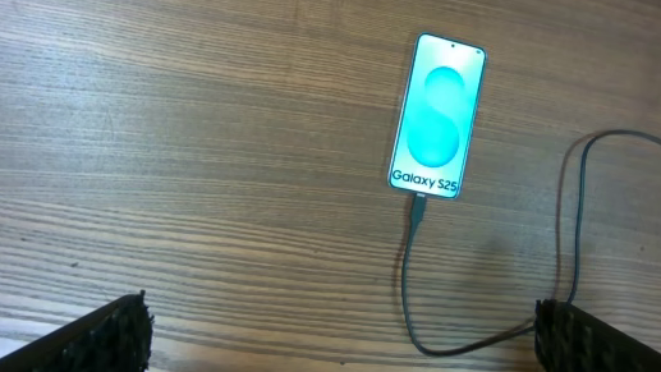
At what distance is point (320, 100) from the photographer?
373 mm

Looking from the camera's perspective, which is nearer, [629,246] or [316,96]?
[316,96]

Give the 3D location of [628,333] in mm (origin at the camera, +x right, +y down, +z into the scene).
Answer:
(326, 161, 437)

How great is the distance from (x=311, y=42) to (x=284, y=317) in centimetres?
24.9

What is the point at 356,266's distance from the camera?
38.9cm

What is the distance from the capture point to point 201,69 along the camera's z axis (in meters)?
0.357

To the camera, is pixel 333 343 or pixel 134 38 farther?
pixel 333 343

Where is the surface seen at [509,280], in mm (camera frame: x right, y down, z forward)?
(181, 96, 412)

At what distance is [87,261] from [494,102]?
393mm

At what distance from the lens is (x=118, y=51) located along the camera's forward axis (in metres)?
0.347

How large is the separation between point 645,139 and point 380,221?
0.304m

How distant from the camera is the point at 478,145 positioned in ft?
1.301

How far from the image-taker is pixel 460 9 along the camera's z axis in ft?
1.261

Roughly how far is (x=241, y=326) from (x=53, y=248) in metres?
0.168

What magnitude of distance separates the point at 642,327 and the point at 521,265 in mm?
170

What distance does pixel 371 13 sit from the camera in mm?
373

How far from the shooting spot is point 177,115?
1.171 feet

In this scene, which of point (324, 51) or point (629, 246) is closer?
point (324, 51)

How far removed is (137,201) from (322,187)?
0.518ft

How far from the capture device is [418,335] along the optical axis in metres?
0.402

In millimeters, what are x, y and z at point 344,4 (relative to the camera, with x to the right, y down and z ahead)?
(13, -164, 370)
